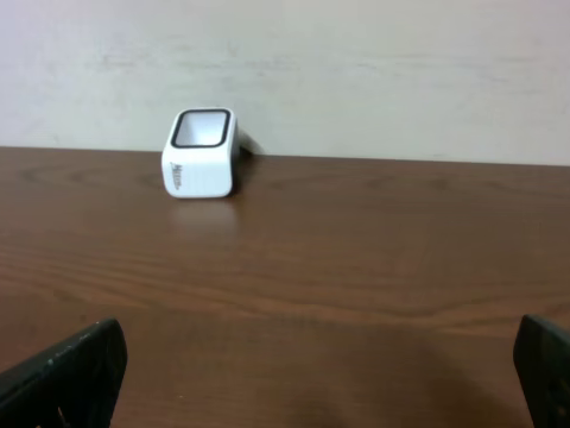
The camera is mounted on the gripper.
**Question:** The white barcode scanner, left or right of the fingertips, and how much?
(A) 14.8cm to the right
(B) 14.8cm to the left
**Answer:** B

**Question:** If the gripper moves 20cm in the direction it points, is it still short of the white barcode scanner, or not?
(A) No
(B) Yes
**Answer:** B

